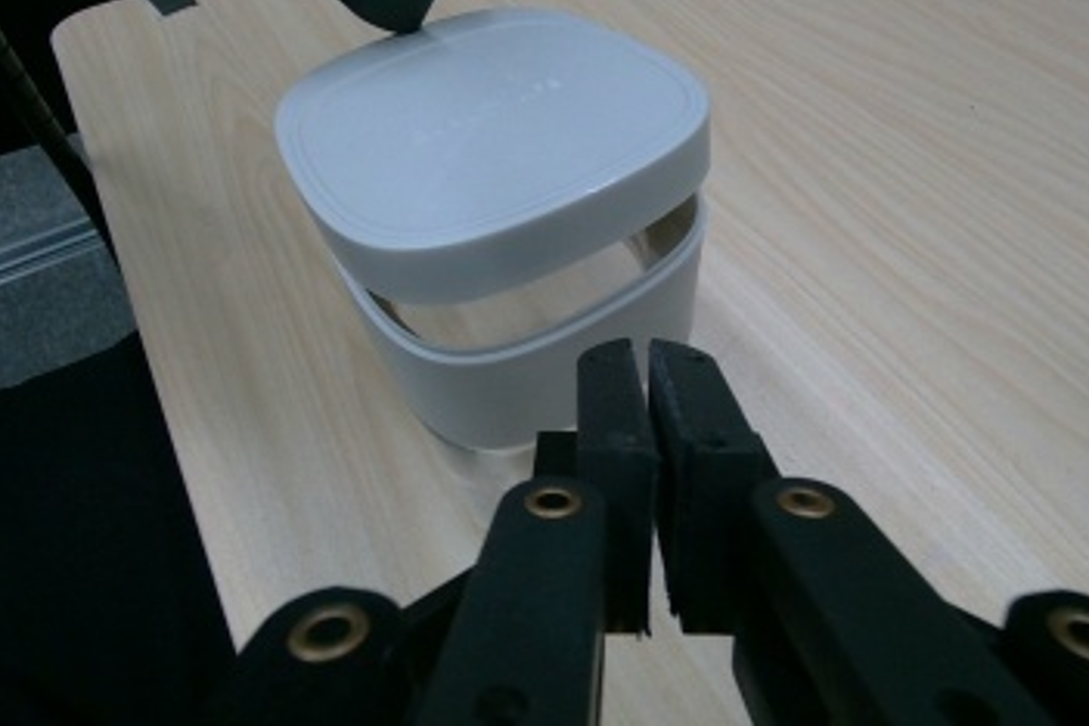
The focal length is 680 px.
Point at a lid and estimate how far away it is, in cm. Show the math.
Pixel: (494, 141)
Edge pixels: (311, 208), (693, 81)
Size in pixels = sqrt((693 - 311)^2 + (208 - 81)^2) = 403 px
Actual size: about 7.2 cm
Depth = focal length * actual size / size in pixels = 680 * 7.2 / 403 = 12.1 cm
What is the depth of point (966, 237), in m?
0.267
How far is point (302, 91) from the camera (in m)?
0.144
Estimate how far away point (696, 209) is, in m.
0.135
